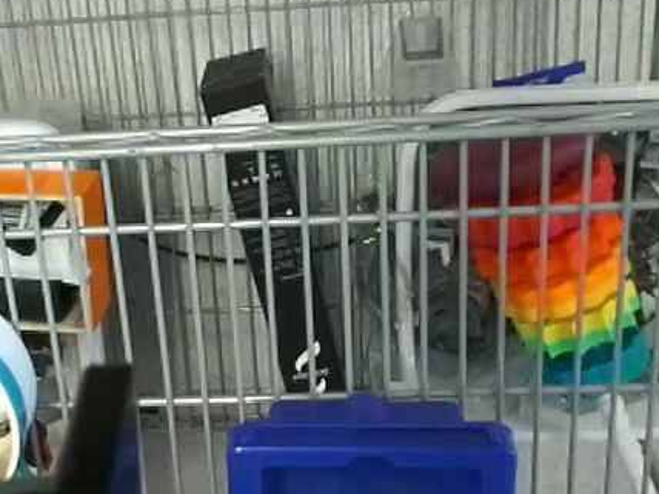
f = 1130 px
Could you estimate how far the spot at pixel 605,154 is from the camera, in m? 0.972 m
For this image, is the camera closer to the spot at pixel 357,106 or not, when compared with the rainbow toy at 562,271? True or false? False
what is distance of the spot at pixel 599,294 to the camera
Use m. 0.980 m
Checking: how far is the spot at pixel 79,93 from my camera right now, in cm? 125.6 cm
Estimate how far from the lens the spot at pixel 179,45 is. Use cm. 122.9 cm
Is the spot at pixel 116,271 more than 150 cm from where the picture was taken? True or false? False
